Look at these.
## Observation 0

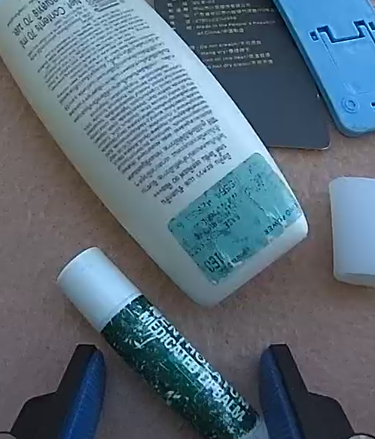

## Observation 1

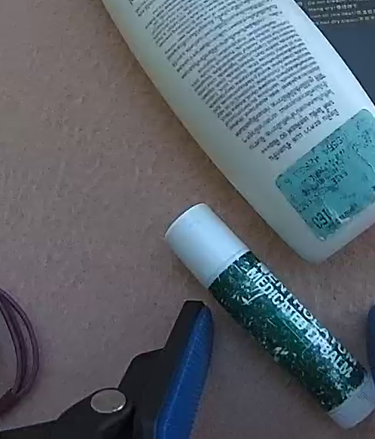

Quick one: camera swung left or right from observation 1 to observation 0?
right
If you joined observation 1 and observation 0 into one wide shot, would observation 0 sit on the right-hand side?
yes
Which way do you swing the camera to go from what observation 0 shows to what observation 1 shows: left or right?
left
